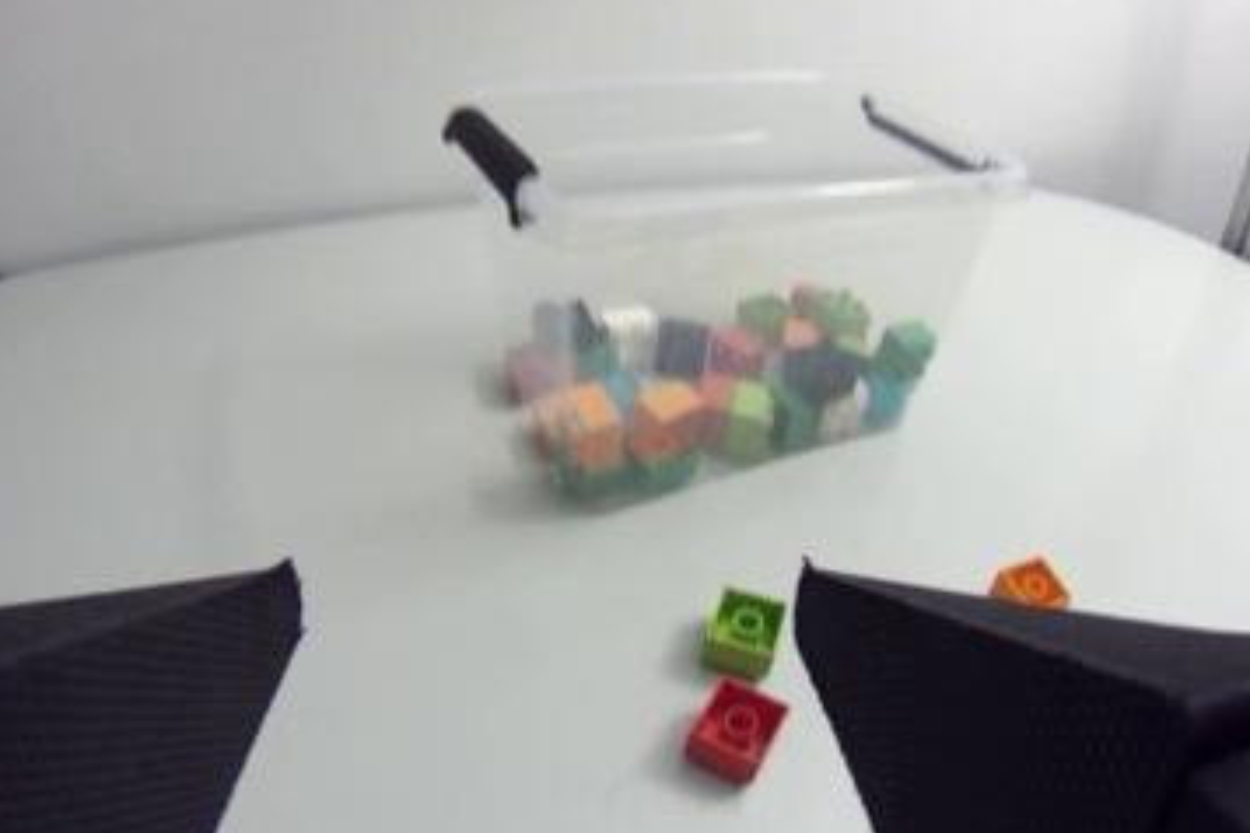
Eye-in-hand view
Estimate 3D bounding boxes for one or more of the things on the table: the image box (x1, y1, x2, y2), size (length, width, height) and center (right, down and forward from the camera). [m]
1. red toy block: [686, 679, 788, 784]; [0.036, 0.031, 0.022]; [0.046, 0.129, 0.305] m

